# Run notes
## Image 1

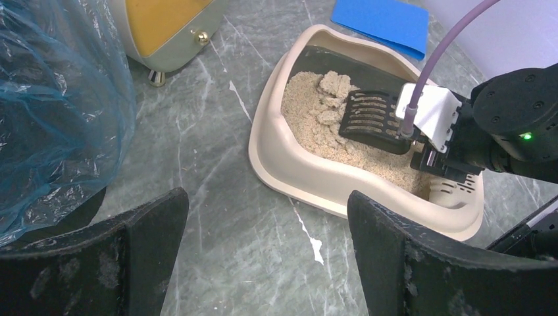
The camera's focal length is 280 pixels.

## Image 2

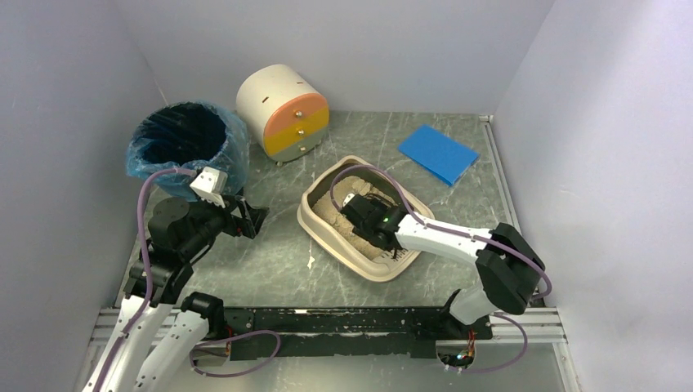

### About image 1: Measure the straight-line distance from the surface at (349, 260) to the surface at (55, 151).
14.3 in

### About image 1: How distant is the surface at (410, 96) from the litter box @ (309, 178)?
5.8 in

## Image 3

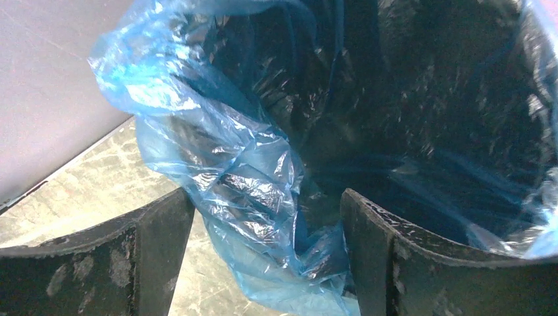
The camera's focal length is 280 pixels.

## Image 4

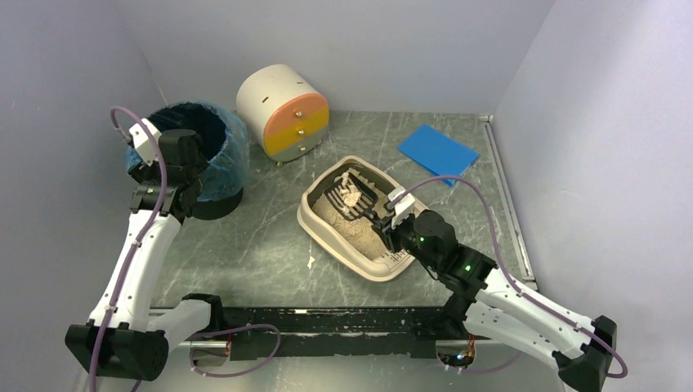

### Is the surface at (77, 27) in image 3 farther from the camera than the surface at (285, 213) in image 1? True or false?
false

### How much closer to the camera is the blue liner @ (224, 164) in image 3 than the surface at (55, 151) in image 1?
2.3 in

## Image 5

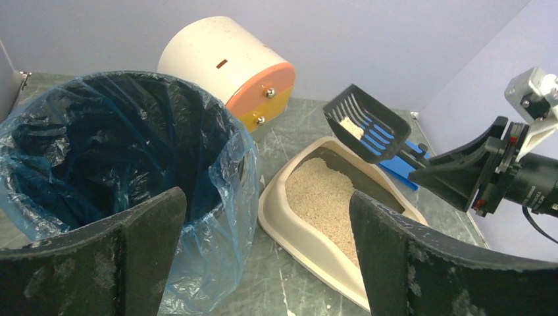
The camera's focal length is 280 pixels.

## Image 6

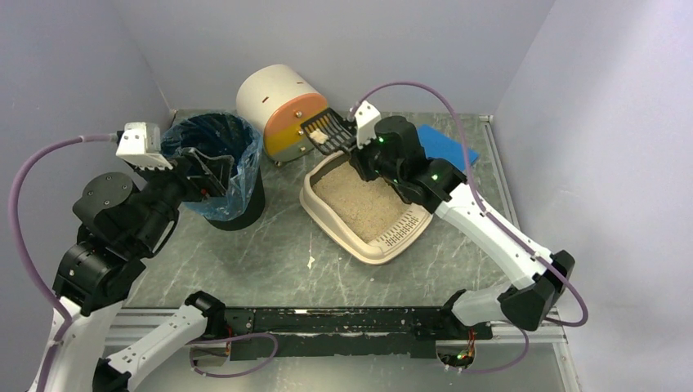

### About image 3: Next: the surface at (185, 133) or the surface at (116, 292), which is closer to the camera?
the surface at (116, 292)

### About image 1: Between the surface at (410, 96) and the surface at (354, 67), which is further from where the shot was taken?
the surface at (354, 67)

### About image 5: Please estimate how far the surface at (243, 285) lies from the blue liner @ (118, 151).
12.4 in

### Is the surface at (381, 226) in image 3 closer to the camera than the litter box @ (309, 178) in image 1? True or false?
true

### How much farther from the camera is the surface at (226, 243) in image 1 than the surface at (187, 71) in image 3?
9.9 in

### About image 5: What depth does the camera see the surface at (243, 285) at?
20.5 in

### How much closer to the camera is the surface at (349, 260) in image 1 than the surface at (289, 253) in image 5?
7.0 in

